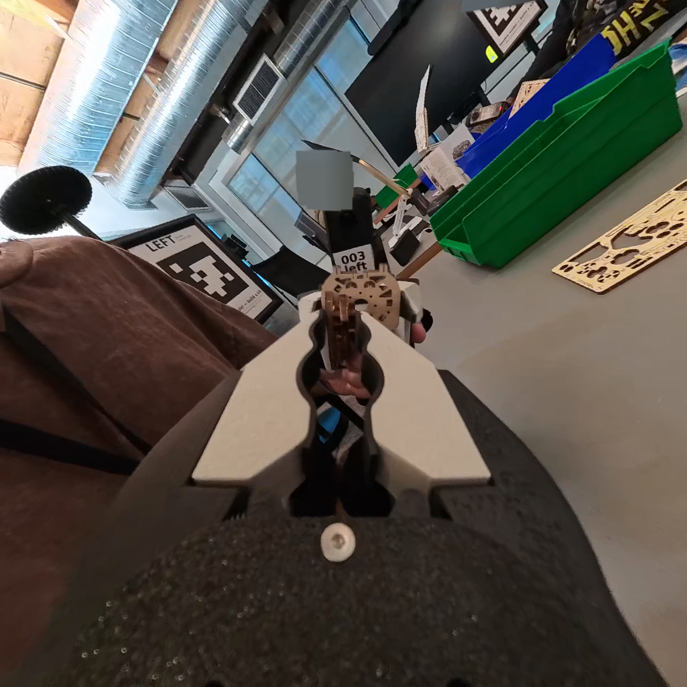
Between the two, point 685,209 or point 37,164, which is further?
point 37,164

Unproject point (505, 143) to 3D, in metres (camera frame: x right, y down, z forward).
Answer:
(0.382, -0.472, 0.680)

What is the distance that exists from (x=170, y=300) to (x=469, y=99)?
13.321 feet

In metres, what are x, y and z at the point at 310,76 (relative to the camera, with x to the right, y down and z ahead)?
(-0.482, -3.937, 4.242)

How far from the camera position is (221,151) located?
4.483 m

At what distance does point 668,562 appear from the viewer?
0.443 feet

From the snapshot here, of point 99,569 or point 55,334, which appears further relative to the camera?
point 55,334

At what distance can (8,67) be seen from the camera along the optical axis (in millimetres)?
2119

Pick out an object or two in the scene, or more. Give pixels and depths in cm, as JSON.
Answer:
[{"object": "large dark screen", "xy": [392, 89], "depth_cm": 307.9}, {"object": "slatted vent grille", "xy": [258, 89], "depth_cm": 364.6}]

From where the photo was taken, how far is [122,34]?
199.7 centimetres

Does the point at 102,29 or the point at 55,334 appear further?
the point at 102,29

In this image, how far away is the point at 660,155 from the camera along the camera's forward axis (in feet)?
1.185

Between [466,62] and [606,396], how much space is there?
405.2 centimetres

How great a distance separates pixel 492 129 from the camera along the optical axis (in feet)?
2.720

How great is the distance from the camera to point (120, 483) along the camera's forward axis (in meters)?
0.209

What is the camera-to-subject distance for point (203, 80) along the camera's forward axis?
9.032 feet

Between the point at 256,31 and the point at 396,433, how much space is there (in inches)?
204.43

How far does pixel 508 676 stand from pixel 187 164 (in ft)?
18.621
